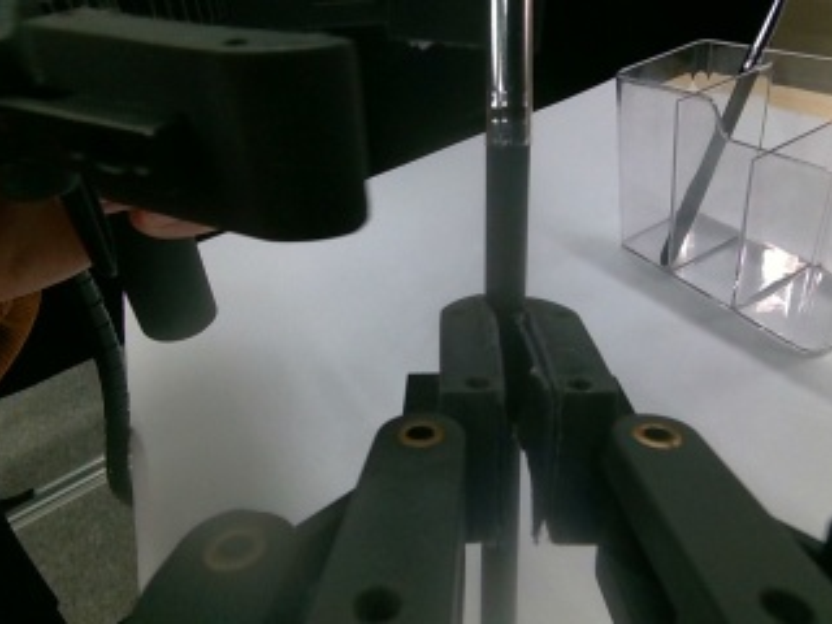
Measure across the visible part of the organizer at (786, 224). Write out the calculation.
Physical span ≈ 12.3 cm
Opposite edges: (763, 328), (802, 55)
Span in pixels = √((802 - 763)² + (328 - 55)²) = 276 px
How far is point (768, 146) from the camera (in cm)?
27.7
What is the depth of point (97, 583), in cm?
108.3
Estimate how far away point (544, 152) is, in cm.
46.0
